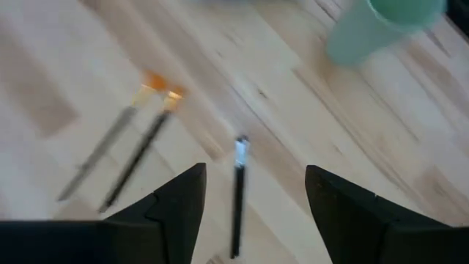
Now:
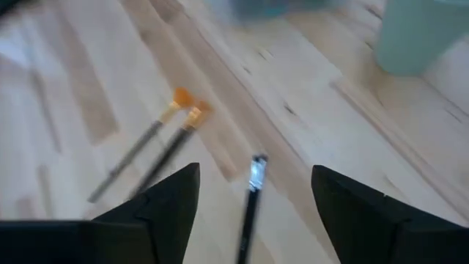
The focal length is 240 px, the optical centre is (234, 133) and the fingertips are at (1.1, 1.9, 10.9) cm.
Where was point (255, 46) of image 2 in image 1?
[223, 29]
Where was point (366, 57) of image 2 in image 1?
[318, 48]
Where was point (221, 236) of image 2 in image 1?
[216, 210]
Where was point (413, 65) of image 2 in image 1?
[353, 59]
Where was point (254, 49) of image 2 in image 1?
[223, 32]
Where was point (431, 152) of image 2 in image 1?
[362, 127]
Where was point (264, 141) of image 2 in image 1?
[243, 122]
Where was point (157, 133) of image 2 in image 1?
[130, 119]
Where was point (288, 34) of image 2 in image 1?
[252, 18]
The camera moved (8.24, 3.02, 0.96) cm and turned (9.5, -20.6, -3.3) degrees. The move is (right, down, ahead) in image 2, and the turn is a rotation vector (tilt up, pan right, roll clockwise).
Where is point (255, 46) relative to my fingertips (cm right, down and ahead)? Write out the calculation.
Match in image 1: (223, 29)
Lens distortion: small
Without the rotation = (223, 29) rotated by (-9.5, 20.6, 3.3) degrees = (315, 72)
Disparity in x = 315 - 255 = 60 px
Pixels from centre = 315 - 234 = 81 px
Depth = (focal length * move right - pixels from centre * move ahead) / disparity = (240 * 8.24 - 81 * 0.96) / 60 = (1977.6 - 77.76) / 60 = 1899.84 / 60 = 31.7 cm
Right of the camera = (x - centre x) * depth / focal length = (255 - 234) * 31.7 / 240 = 2.8 cm
Down from the camera = (y - centre y) * depth / focal length = (46 - 133) * 31.7 / 240 = -11.5 cm
From the fingertips = (right, down, depth) - fingertips = (2.8, -11.5, 31.7) - (1.1, 1.9, 10.9) = (1.7, -13.4, 20.8) cm
Between the fingers? no
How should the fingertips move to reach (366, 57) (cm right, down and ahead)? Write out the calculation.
Match in image 1: (318, 48)
Lens distortion: small
Without the rotation = (318, 48) rotated by (-9.5, 20.6, 3.3) degrees = (432, 86)
Disparity in x = 432 - 366 = 66 px
Pixels from centre = 432 - 234 = 198 px
Depth = (focal length * move right - pixels from centre * move ahead) / disparity = (240 * 8.24 - 198 * 0.96) / 66 = (1977.6 - 190.08) / 66 = 1787.52 / 66 = 27.1 cm
Right of the camera ~ 15.1 cm
Down from the camera ~ -8.6 cm
From the fingertips = (right, down, depth) - fingertips = (15.1, -8.6, 27.1) - (1.1, 1.9, 10.9) = (14.0, -10.5, 16.2) cm
Between the fingers? no
